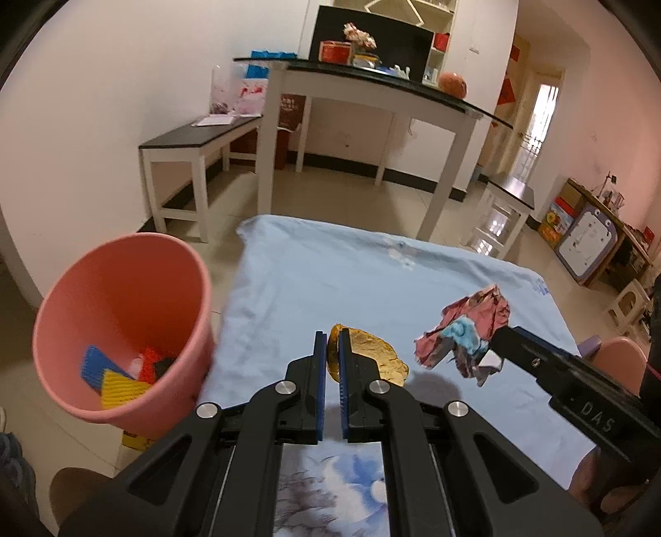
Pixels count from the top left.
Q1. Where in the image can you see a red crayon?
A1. not in frame

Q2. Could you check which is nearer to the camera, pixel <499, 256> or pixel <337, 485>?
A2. pixel <337, 485>

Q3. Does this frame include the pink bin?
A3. yep

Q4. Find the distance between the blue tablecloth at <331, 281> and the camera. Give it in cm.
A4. 29 centimeters

